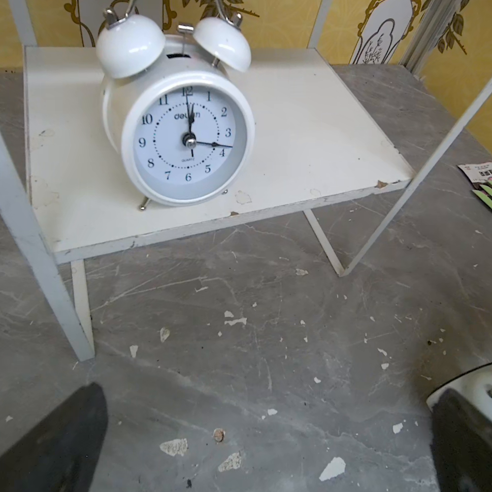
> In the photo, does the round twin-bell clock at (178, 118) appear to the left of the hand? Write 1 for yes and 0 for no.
1
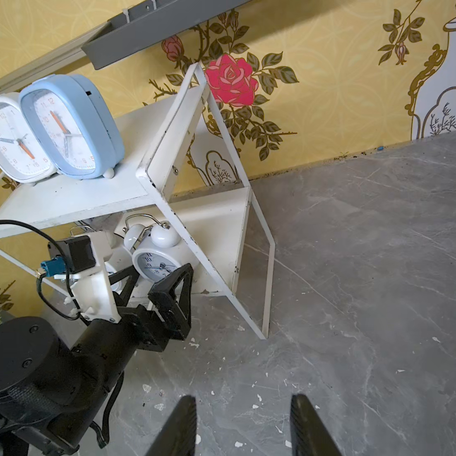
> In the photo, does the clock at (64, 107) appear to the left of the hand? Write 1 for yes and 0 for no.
1
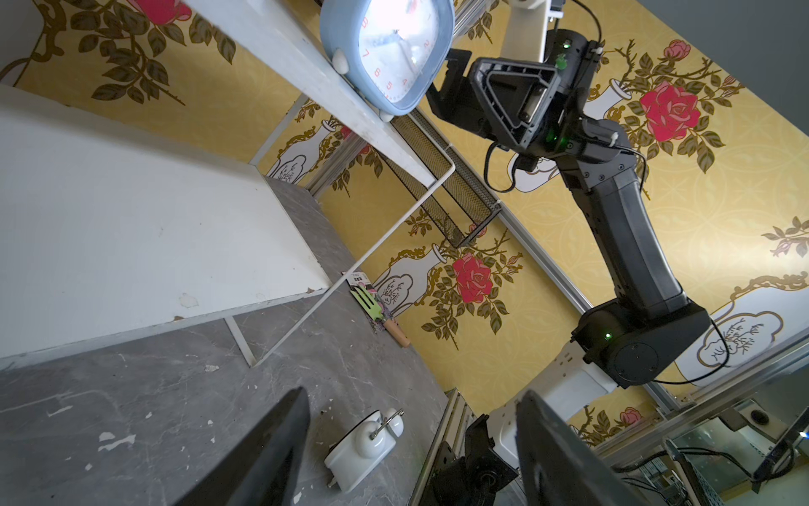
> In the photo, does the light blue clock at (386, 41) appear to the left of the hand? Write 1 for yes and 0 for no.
1
